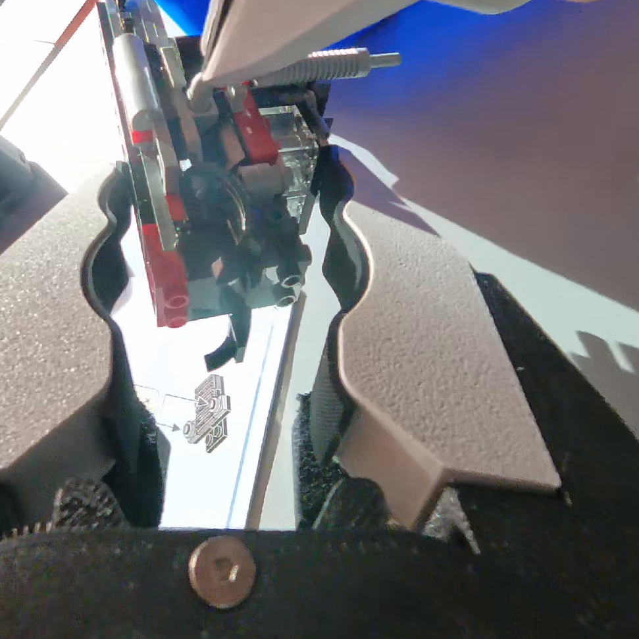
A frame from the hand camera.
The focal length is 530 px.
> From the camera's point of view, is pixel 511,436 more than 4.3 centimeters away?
yes
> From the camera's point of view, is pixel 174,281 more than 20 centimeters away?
no
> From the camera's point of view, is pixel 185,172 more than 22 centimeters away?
no
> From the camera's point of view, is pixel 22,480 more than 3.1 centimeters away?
yes
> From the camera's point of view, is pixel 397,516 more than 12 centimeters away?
no
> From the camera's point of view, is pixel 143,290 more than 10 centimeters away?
yes
